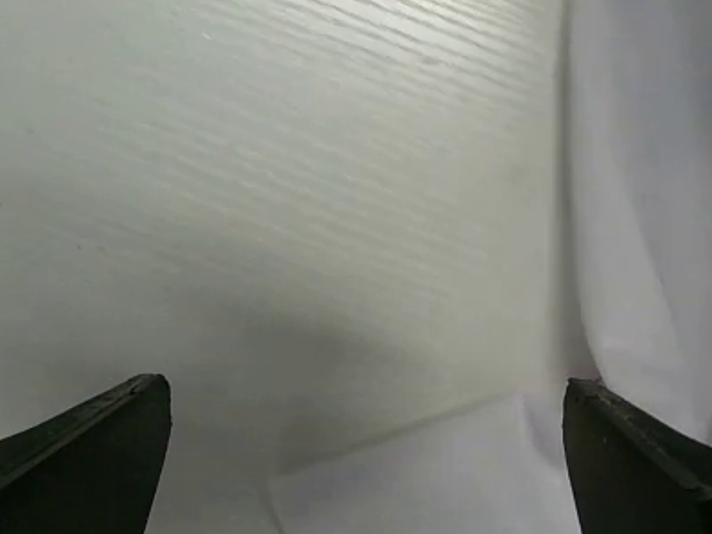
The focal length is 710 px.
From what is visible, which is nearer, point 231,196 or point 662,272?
point 231,196

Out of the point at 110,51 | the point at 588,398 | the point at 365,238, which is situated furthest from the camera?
the point at 365,238

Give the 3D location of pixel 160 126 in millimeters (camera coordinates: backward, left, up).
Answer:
(-230, 62, 44)

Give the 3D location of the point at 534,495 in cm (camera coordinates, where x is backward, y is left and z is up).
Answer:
(-27.5, -7.2, -9.2)

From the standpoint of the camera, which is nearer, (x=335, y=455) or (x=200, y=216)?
(x=200, y=216)

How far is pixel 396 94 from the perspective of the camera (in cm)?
23.6

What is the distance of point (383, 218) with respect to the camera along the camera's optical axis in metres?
0.244

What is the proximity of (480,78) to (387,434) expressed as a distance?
0.430 feet

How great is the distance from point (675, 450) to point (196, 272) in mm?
176

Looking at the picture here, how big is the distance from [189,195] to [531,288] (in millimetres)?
124

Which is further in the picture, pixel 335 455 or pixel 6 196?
pixel 335 455

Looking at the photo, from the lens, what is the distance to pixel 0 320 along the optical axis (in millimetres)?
237

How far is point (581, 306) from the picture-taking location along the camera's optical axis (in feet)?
0.850

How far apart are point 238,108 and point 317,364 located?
0.298 ft

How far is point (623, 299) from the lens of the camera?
0.260 meters

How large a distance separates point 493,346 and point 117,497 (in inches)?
6.48

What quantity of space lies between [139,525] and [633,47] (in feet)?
0.700

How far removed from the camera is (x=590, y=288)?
25.8 cm

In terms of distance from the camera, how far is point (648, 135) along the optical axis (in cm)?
24.8

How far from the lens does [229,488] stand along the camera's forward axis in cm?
25.9

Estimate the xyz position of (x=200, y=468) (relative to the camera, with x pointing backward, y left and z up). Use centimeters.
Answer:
(-25.6, 5.7, -7.4)

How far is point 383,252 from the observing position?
24.7 cm

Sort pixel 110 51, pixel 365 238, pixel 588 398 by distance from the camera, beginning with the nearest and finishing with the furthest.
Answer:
pixel 588 398 → pixel 110 51 → pixel 365 238
